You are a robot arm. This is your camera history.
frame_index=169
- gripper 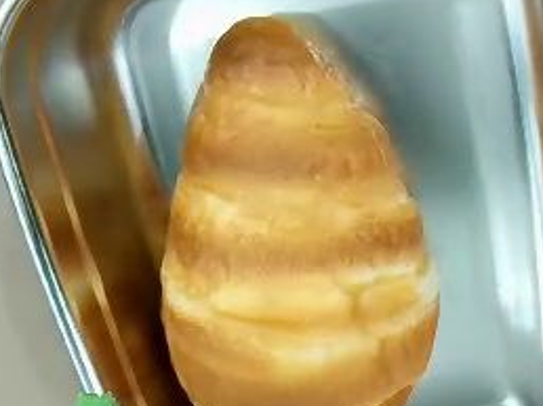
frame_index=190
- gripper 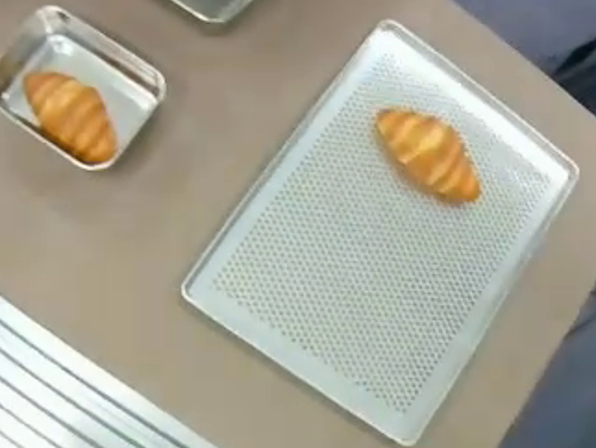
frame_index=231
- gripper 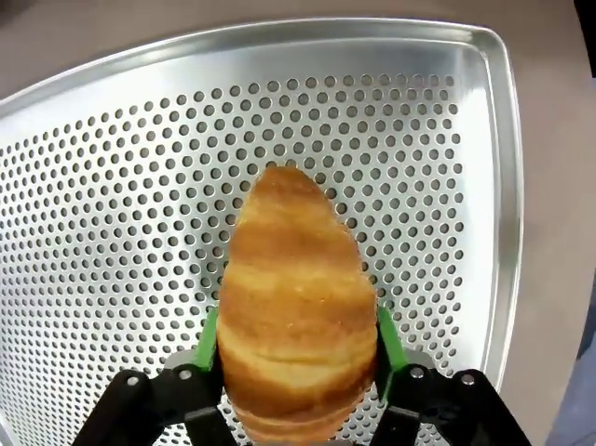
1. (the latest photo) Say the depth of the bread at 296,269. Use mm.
102 millimeters.
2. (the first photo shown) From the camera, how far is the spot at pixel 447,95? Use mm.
190 millimeters.
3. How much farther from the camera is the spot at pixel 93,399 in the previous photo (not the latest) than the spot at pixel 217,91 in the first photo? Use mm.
630 millimeters.
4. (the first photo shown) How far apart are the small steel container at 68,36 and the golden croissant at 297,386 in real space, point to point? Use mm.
96 millimeters.
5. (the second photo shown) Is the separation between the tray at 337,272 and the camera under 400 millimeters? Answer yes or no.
No.
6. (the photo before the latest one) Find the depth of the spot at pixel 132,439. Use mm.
798 millimeters.
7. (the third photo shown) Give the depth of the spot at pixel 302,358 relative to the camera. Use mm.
96 millimeters.
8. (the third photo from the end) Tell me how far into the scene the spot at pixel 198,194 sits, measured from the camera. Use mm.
172 millimeters.
